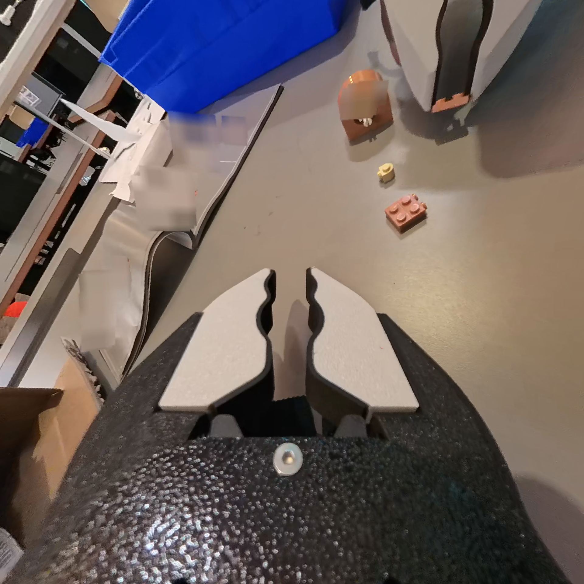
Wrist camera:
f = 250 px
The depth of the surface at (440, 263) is five inches.
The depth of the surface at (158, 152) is thirteen inches.
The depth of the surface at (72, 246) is eighteen inches.
